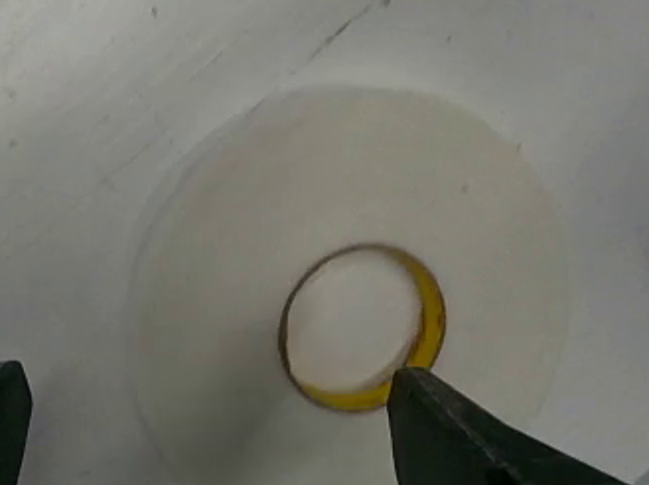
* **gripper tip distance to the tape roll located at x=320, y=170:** 6.1 centimeters
